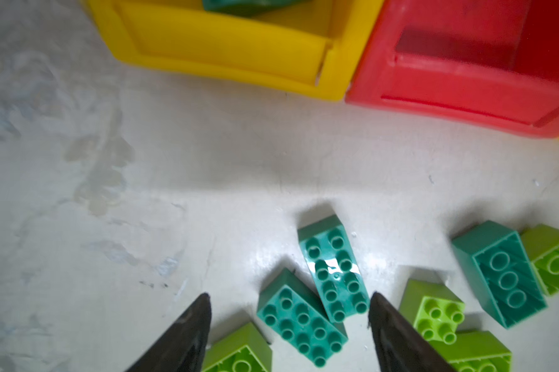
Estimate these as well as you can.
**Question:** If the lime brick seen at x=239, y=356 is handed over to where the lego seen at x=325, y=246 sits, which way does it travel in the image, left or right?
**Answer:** right

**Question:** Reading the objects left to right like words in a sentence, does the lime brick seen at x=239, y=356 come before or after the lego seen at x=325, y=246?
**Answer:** before

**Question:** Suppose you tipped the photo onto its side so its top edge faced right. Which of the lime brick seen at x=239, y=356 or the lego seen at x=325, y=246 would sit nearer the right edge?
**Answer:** the lego

